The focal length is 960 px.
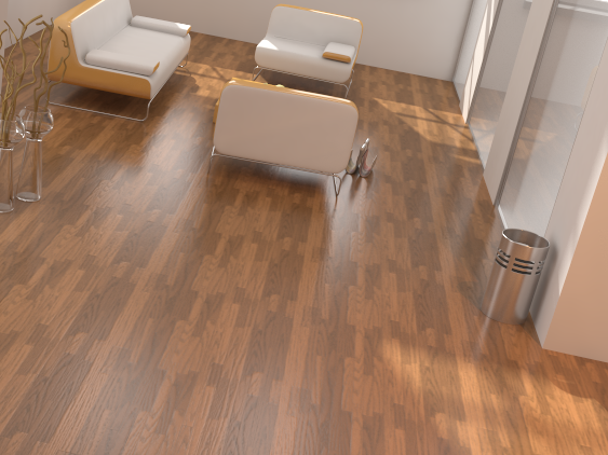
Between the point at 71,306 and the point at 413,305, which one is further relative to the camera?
the point at 413,305

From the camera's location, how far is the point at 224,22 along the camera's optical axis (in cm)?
1069

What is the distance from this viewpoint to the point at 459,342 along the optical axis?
16.0 ft

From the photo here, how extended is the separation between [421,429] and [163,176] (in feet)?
9.34

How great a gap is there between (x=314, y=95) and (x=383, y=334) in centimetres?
205

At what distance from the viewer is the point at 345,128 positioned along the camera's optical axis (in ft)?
20.7

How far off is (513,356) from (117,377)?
6.66 ft

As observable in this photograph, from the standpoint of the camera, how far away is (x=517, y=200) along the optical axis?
636 centimetres

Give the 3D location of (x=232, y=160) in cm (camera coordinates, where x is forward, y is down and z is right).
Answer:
(683, -48, -51)

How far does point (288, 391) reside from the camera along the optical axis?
412 centimetres

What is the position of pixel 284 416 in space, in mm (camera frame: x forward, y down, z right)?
(3936, 774, -81)

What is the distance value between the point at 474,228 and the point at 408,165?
118 cm

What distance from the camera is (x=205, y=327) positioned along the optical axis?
14.7ft

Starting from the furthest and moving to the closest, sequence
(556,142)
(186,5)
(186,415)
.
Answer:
(186,5), (556,142), (186,415)

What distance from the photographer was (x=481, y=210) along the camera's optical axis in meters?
6.85

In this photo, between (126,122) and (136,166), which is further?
(126,122)

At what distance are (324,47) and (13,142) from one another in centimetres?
485

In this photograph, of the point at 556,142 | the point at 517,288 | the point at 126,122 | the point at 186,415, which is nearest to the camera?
the point at 186,415

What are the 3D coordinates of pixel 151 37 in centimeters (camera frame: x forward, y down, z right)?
(839, -169, -135)

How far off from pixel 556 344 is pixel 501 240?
591mm

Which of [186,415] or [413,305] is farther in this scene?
[413,305]

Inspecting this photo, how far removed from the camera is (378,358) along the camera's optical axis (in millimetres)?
4555

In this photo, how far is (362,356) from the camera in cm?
454
